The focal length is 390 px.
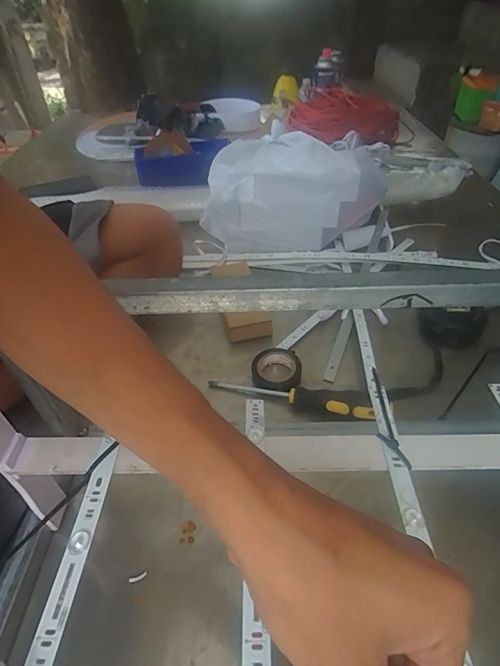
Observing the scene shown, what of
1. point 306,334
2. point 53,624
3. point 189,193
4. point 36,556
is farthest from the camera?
point 189,193

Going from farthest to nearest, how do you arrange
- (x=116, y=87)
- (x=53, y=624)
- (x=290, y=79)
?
(x=116, y=87), (x=290, y=79), (x=53, y=624)

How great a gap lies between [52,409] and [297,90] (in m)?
1.663

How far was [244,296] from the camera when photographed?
0.907 ft

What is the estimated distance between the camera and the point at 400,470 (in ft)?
0.914

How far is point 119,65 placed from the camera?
5.792 ft

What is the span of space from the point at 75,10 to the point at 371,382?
78.80 inches

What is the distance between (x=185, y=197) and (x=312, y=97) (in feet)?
1.830

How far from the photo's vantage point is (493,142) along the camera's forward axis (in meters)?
1.989

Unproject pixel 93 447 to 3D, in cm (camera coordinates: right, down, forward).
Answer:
(-11.8, 8.7, 29.5)

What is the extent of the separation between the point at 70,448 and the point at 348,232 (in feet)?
1.851

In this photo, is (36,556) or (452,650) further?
(36,556)

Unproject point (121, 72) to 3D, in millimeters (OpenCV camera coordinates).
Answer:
(-586, -1183, 1782)

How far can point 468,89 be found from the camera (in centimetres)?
203.3

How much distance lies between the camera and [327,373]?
0.482 metres

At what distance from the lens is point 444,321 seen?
48.8cm

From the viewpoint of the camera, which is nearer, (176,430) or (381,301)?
(176,430)

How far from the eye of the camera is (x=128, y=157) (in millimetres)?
1059

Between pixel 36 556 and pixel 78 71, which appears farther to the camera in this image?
pixel 78 71

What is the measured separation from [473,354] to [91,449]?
1.456 feet

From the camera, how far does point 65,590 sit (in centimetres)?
22.7

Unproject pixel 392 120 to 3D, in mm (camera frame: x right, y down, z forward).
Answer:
(380, -568, 1047)

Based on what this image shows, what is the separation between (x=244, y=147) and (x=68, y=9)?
1544mm
